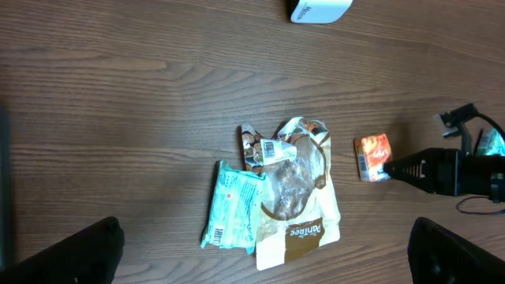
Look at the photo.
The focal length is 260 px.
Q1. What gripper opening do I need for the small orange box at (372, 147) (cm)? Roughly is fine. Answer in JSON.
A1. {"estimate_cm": 6}

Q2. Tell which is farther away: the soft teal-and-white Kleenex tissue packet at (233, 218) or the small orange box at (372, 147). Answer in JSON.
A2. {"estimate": "small orange box"}

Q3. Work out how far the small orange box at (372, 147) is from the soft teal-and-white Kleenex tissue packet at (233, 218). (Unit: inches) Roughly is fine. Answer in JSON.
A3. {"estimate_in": 10}

